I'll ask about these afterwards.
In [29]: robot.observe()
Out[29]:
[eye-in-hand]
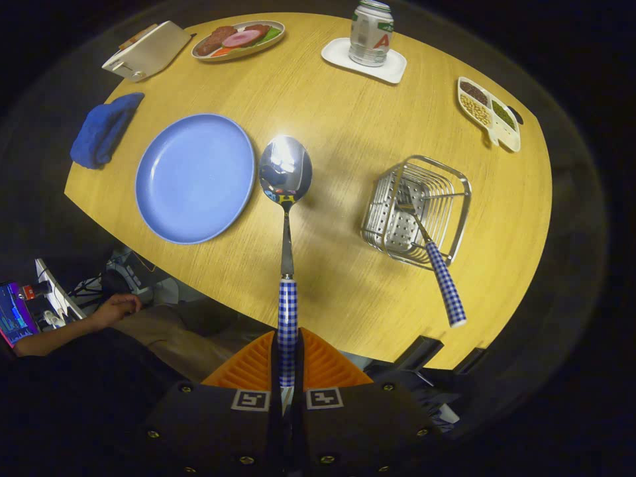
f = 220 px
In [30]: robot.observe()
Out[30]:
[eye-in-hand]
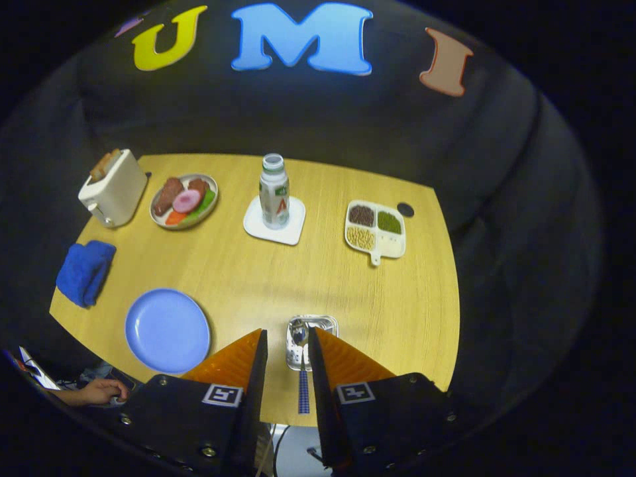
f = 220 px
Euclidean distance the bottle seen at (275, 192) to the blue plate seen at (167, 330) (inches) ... 15.1
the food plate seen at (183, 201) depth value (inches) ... 19.6
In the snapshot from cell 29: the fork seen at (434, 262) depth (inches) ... 6.5
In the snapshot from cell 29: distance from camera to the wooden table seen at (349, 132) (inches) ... 10.2
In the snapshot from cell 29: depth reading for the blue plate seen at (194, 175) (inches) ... 10.3
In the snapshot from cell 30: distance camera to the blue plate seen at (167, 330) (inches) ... 12.5
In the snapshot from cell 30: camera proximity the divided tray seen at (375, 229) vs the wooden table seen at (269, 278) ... wooden table
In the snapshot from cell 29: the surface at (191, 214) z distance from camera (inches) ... 10.4
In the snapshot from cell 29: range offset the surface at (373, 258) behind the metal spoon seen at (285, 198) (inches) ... 4.4
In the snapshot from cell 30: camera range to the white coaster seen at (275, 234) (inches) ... 19.2
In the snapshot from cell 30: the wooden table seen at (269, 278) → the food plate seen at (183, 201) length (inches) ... 13.6
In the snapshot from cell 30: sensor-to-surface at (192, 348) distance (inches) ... 12.1
